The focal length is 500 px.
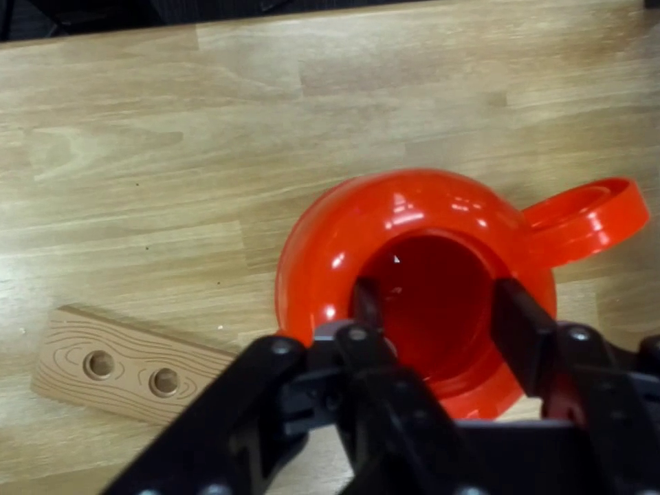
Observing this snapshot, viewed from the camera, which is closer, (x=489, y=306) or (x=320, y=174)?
(x=489, y=306)

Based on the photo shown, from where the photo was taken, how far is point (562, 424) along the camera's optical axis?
9.6 centimetres

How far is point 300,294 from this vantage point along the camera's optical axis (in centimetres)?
16.7

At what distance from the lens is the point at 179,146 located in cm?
23.8

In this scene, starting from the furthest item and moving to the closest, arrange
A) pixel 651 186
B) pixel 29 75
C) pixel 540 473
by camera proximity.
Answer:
pixel 651 186 > pixel 29 75 > pixel 540 473

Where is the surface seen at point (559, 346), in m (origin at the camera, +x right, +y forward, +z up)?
(0.055, 0.119, -0.024)

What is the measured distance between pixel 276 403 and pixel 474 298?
0.101 meters

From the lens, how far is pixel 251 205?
242mm

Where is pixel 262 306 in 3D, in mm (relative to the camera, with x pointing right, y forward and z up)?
(-32, 245, -28)

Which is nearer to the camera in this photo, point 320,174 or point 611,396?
point 611,396

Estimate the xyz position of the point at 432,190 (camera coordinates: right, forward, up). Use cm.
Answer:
(3.4, 16.6, 1.9)

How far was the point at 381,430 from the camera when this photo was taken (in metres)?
0.090

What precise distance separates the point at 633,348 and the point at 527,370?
15.9 cm

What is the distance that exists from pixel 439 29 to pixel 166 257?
170 mm

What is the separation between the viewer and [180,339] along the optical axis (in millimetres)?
243

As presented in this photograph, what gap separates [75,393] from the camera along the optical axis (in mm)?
233

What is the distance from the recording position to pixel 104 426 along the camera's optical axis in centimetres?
24.3

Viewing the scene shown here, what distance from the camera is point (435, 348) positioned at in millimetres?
186

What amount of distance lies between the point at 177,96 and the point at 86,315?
0.109 meters

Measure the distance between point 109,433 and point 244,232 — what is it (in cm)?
11.5

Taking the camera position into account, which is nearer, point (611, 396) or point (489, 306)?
point (611, 396)

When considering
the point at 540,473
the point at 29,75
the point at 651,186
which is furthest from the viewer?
the point at 651,186
